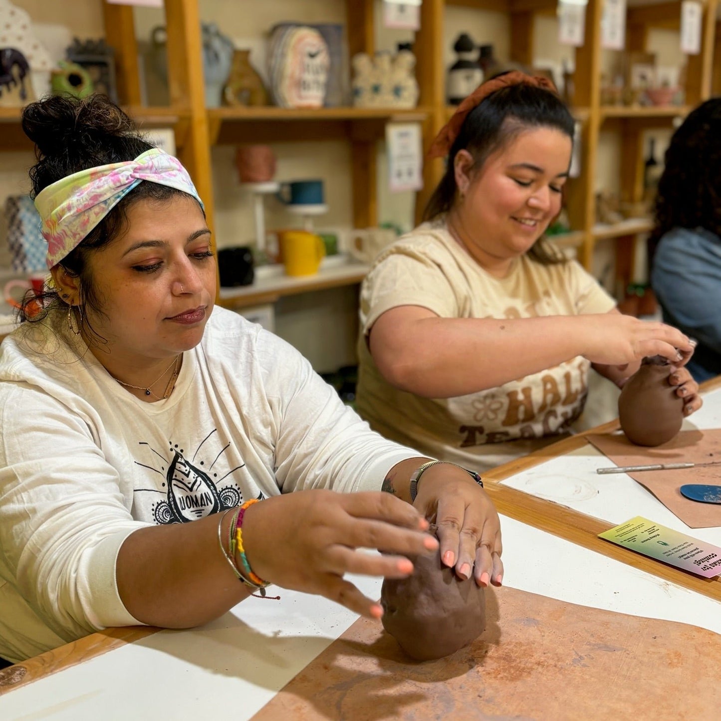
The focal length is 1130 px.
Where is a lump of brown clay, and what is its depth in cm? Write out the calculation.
Location: (432, 609)
Edges: (380, 596), (484, 622)
Apparent size = sqrt((484 - 380)**2 + (622 - 596)**2) = 107 px
Real size ~ 10.1 cm
Distance from the camera = focal length * real size / apparent size = 1130 * 10.1 / 107 = 106.7 cm
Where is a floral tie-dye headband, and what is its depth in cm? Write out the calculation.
Location: (100, 197)
Edges: (41, 228), (176, 159)
Apparent size = sqrt((176 - 41)**2 + (228 - 159)**2) = 152 px
Real size ~ 16.1 cm
Distance from the camera = focal length * real size / apparent size = 1130 * 16.1 / 152 = 119.7 cm
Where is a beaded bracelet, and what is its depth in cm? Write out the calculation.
Location: (240, 546)
Edges: (240, 507), (261, 592)
Apparent size = sqrt((261 - 240)**2 + (592 - 507)**2) = 88 px
Real size ~ 8.1 cm
Distance from the camera = focal length * real size / apparent size = 1130 * 8.1 / 88 = 104.0 cm
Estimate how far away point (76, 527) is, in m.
1.118
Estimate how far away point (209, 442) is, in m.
1.332
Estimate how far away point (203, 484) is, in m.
1.328
